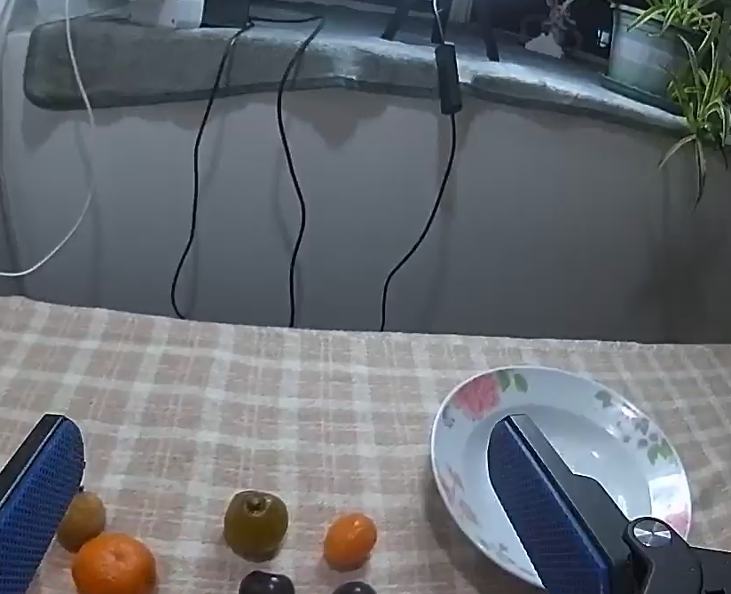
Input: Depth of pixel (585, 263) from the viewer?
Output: approximately 64.7 cm
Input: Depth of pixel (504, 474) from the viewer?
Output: approximately 10.6 cm
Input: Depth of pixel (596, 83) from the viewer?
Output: approximately 65.2 cm
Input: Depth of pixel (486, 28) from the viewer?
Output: approximately 55.3 cm
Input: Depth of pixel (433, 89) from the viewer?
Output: approximately 49.9 cm
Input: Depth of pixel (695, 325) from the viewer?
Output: approximately 74.6 cm
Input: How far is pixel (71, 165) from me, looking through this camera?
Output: approximately 48.8 cm
